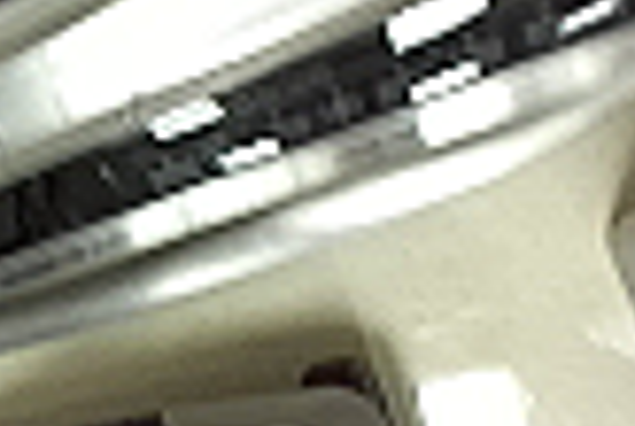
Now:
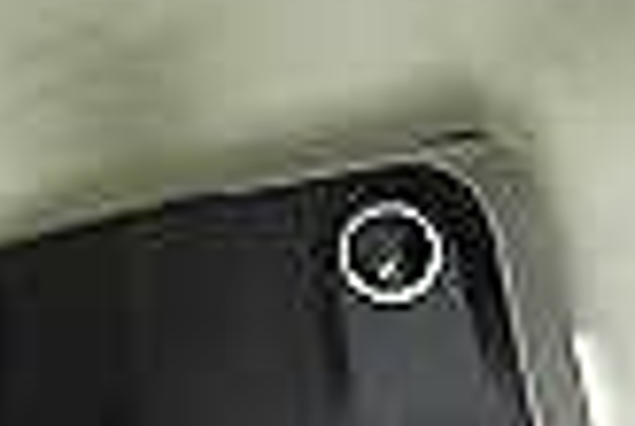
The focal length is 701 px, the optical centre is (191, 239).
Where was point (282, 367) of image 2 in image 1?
out of view
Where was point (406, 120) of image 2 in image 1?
[309, 326]
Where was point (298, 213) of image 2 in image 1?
out of view
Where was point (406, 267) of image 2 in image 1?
out of view
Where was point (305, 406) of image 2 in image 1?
out of view
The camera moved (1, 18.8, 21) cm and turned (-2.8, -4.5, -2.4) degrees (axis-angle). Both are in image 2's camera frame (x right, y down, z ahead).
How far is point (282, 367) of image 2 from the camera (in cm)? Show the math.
Match in image 1: out of view, so can't triangulate
Depth by eye ≈ 41.0 cm
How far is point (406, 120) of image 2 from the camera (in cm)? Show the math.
Match in image 1: (309, 326)
Lens distortion: small
Corrected for the turn = (309, 326) rotated by (2.8, 4.5, 2.4) degrees = (363, 299)
Shift in y = 299 − 120 = 179 px
Pixels from centre = 299 − 239 = 60 px
Depth = (focal length × move down − pixels from centre × move ahead) ÷ shift = (701 × 18.8 − 60 × 21) ÷ 179 = (13178.8 − 1260) ÷ 179 = 11918.8 ÷ 179 = 66.6 cm
